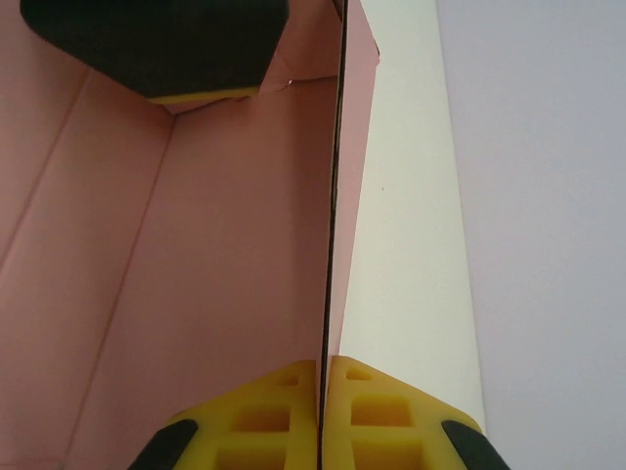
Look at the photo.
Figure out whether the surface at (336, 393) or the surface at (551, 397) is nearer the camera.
The surface at (336, 393)
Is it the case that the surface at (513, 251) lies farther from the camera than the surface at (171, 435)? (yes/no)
Yes
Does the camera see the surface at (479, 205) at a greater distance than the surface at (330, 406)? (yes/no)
Yes
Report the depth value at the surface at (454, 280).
46.1 cm
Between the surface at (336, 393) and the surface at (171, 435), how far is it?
3.0 cm
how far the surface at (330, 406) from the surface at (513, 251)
47.2 cm
